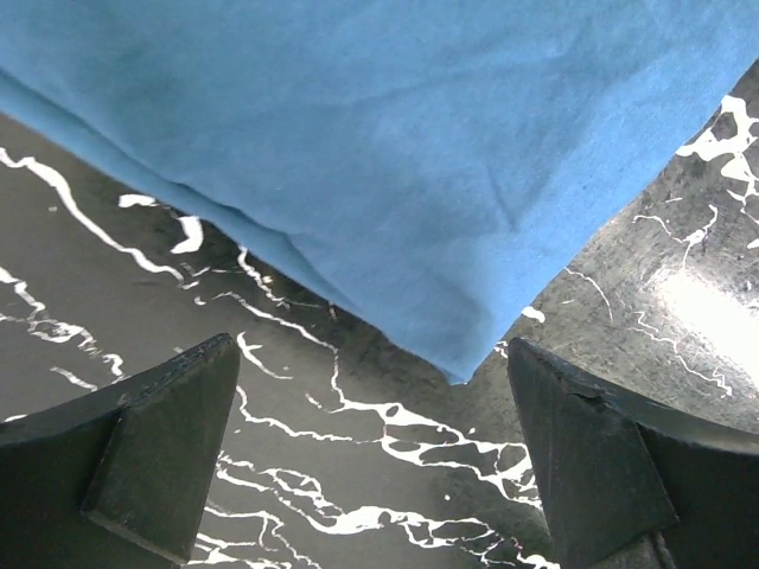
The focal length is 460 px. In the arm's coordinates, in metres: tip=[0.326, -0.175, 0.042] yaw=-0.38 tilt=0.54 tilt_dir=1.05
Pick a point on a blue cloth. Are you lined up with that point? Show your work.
Blue cloth: pixel (418, 154)
Spot straight below the gripper: (371, 322)
Error right in the picture ≈ 0.016 m
Error up in the picture ≈ 0.059 m
Picture right, in the arm's axes = (cos(yaw), sin(yaw)) = (cos(-0.38), sin(-0.38)) = (0.929, -0.371)
Picture up, in the arm's axes = (-sin(yaw), cos(yaw)) = (0.371, 0.929)
Move = error right × picture right + error up × picture up = 0.016 × (0.929, -0.371) + 0.059 × (0.371, 0.929) = (0.037, 0.049) m
Goal = tip + move = (0.326, -0.175) + (0.037, 0.049) = (0.363, -0.126) m
Length of the move = √(0.037² + 0.049²) = 0.061 m
Lined up (within 0.02 m)? 0.061 ≥ 0.02, so no
